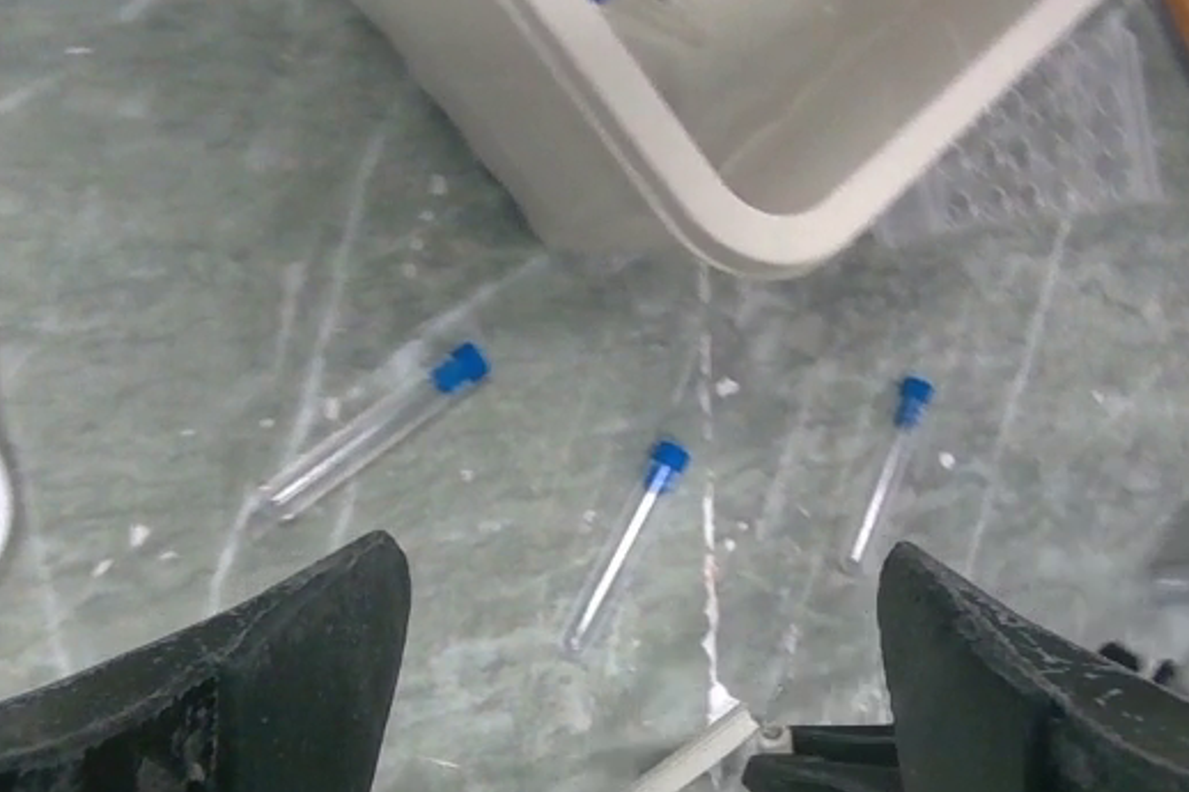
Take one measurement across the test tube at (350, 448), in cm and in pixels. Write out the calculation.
Physical span ≈ 8.5 cm
Opposite edges: (260, 513), (481, 356)
Span in the image = √((481 - 260)² + (513 - 356)²) = 271 px
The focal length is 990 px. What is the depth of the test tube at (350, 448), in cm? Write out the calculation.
Depth = focal length × physical span / span in the image = 990 × 8.5 / 271 = 31.1 cm
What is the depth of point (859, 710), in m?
0.408
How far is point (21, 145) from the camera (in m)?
0.281
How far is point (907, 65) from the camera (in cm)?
29.4
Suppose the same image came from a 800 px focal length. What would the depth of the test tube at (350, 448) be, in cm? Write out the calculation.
Depth = focal length × physical span / span in the image = 800 × 8.5 / 271 = 25.1 cm
